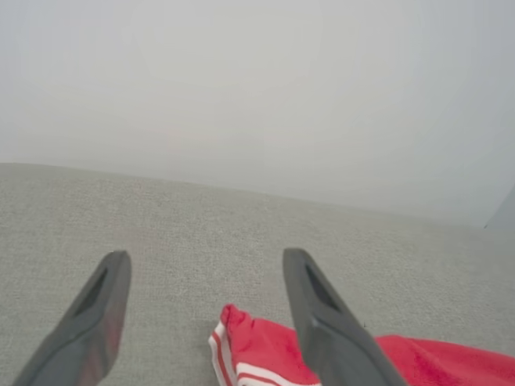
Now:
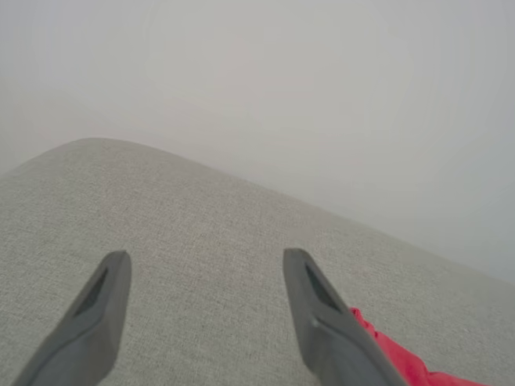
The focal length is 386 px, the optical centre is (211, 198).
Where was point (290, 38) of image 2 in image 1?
[143, 20]
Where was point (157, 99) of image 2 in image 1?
[21, 107]
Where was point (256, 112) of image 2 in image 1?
[129, 101]
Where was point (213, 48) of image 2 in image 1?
[65, 44]
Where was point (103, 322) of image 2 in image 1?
on the gripper
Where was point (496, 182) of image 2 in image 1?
[364, 121]
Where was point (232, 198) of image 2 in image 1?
[112, 207]
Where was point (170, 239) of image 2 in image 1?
[48, 275]
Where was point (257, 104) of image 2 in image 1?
[128, 92]
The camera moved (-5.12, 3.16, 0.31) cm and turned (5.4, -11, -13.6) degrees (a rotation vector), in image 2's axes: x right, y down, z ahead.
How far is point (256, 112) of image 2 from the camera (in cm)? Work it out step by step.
In image 1: (129, 101)
Lens distortion: small
With the camera's turn undone = (129, 101) rotated by (-5.4, 11, 13.6) degrees = (224, 133)
Parallax in x = 224 - 256 = -32 px
Pixels from centre = 224 - 211 = 13 px
Depth = (focal length * move right - pixels from centre * move ahead) / parallax = (386 * (-5.12) - 13 * 0.31) / (-32) = (-1976.32 - 4.03) / (-32) = -1980.35 / (-32) = 61.9 cm
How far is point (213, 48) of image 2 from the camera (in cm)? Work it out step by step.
In image 1: (65, 44)
Lens distortion: small
With the camera's turn undone = (65, 44) rotated by (-5.4, 11, 13.6) degrees = (180, 71)
Parallax in x = 180 - 213 = -33 px
Pixels from centre = 180 - 211 = -31 px
Depth = (focal length * move right - pixels from centre * move ahead) / parallax = (386 * (-5.12) - (-31) * 0.31) / (-33) = (-1976.32 - (-9.61)) / (-33) = -1966.71 / (-33) = 59.6 cm
